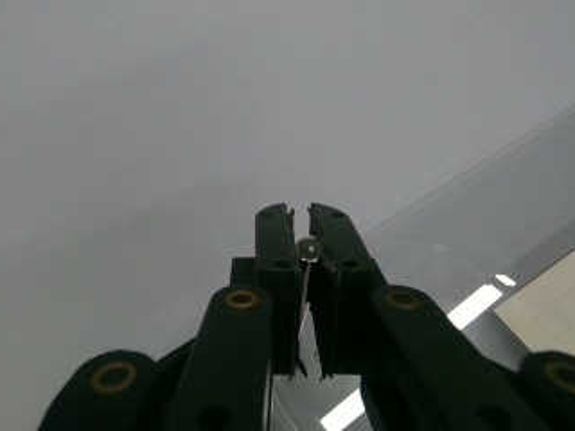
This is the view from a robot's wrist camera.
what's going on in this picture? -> a two-fingered gripper reaches out over a plain pale surface, with a glossy area showing bright light reflections and a beige panel off to the right.
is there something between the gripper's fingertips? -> yes, there's a small item with a round, shiny head between them.
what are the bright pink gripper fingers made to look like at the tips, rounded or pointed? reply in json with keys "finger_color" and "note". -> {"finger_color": "black", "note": "the fingers aren't bright pink, they're black, and their tips look rounded"}
what's the real distance the point at <478, 333> to the thin pin at pixel <311, 245>
In cm, please. Format: JSON -> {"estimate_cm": 9.7}
Has the thin pin at pixel <311, 245> got more than 4.5cm of space between it and the camera? Format: JSON -> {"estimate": true}
Compute the depth of the point at <548, 342> in camera coordinates. In cm, please. Format: JSON -> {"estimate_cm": 15.5}
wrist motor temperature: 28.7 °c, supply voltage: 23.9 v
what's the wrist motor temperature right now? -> 28.7 °c
